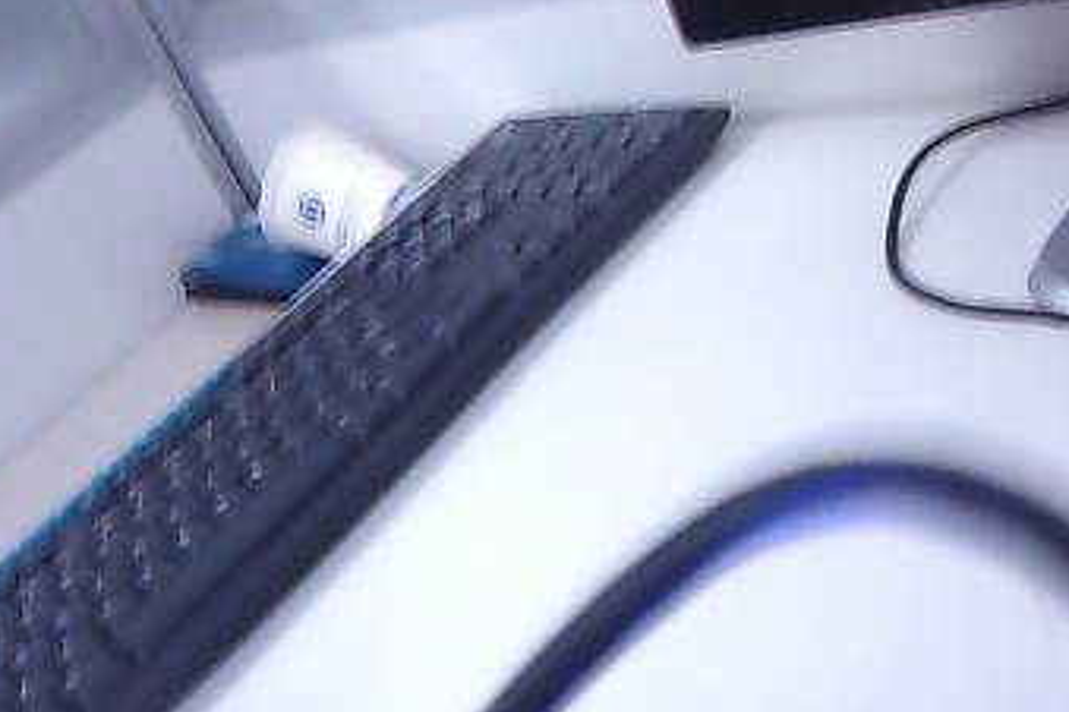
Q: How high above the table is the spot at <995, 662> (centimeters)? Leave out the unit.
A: 0.0
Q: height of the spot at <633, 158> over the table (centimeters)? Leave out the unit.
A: 1.9
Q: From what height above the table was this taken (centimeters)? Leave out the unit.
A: 27.2
